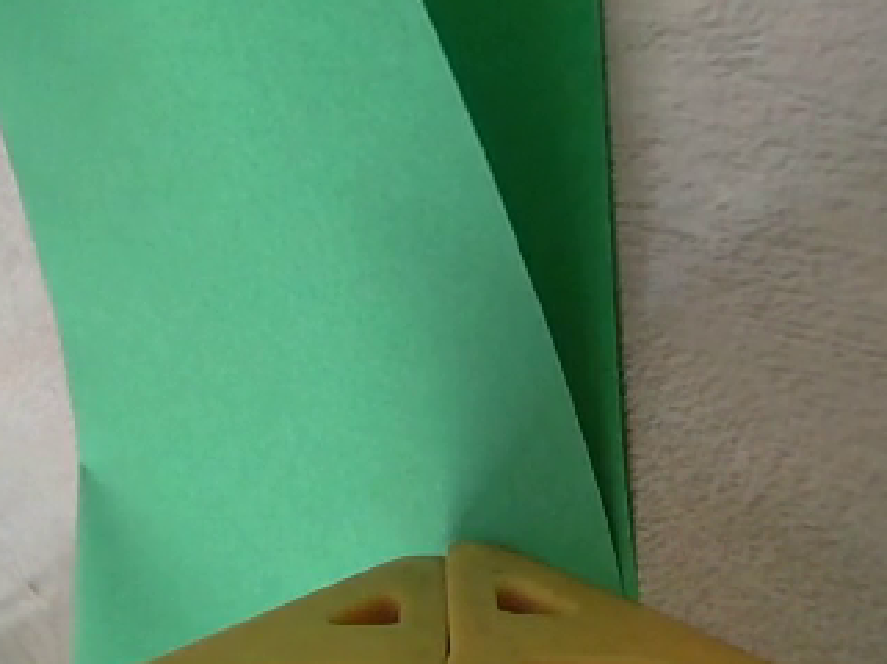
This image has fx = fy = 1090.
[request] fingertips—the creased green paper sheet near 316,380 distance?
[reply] Around 1 in.
